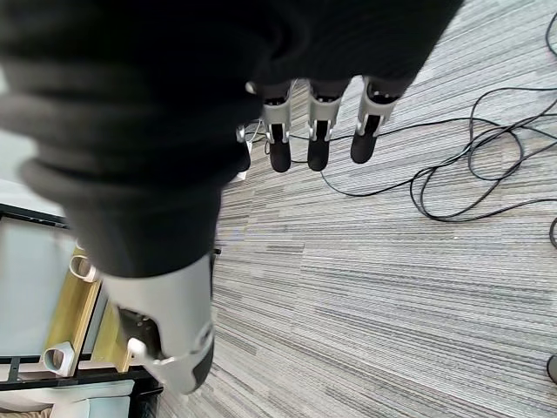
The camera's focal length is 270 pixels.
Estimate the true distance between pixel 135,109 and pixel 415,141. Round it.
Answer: Roughly 83 centimeters
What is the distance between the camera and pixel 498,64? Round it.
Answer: Roughly 63 centimeters
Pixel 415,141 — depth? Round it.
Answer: Roughly 74 centimeters
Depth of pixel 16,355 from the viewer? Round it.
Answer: Roughly 105 centimeters
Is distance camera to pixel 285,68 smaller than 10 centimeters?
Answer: Yes
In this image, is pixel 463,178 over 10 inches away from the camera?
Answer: Yes
